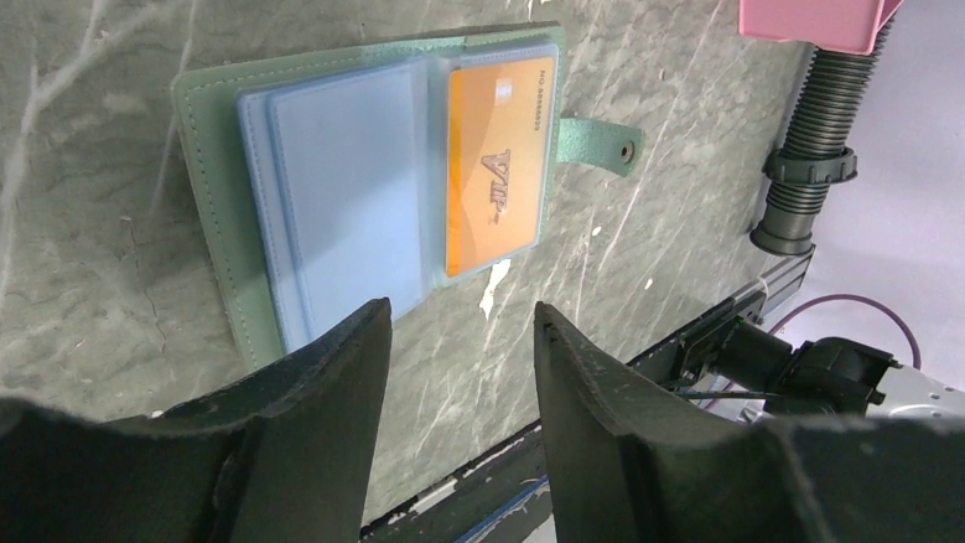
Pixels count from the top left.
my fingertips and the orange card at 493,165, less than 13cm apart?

Yes.

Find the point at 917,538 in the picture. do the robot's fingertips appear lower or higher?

Higher.

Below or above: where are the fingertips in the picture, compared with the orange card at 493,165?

Below.

